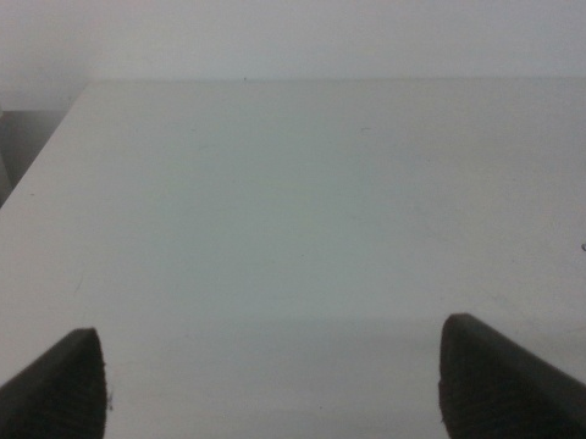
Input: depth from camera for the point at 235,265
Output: 35.3 centimetres
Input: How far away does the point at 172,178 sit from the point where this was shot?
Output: 44.2 centimetres
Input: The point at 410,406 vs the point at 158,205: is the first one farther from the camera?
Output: Nope
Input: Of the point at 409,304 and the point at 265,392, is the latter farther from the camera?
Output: Nope
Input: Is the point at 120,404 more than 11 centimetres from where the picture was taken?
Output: Yep
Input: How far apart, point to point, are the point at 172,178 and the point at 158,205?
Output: 4.0 centimetres
